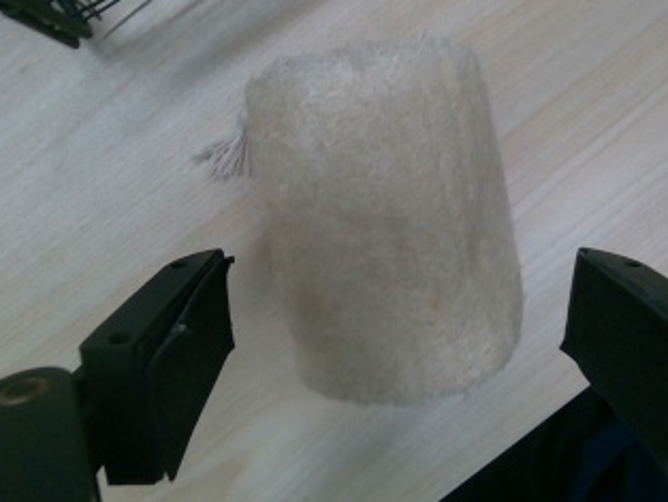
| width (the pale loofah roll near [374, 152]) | 5.7 cm |
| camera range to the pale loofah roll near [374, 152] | 9.4 cm |
